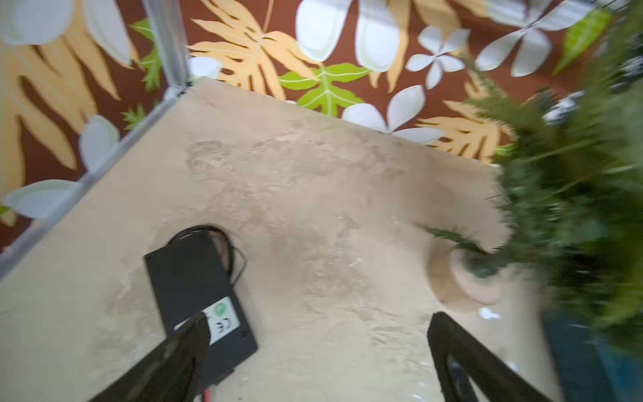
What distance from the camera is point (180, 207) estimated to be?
30.7 centimetres

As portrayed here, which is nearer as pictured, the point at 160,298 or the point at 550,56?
the point at 160,298

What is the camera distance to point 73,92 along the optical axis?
0.303 metres

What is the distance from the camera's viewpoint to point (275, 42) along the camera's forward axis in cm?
42.2

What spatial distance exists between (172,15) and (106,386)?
0.509m

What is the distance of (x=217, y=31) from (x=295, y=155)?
268 mm

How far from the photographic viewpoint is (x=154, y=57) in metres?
0.419

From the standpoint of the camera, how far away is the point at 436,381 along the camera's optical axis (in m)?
0.256

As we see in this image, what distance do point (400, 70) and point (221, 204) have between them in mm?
389

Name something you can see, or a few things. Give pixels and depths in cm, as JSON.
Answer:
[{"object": "black power adapter", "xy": [198, 285], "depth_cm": 23.7}, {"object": "pot", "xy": [466, 275], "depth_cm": 28.2}]

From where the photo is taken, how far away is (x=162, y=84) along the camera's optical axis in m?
0.452

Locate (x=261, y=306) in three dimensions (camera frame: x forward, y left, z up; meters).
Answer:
(0.262, 0.068, -0.117)

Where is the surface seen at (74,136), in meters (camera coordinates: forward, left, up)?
(0.317, 0.347, 0.083)

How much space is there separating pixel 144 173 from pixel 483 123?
2.056 feet

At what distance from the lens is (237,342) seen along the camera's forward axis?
0.218 meters

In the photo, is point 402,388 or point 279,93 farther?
point 279,93

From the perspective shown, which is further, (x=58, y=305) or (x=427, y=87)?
(x=427, y=87)

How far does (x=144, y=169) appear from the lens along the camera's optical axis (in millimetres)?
327
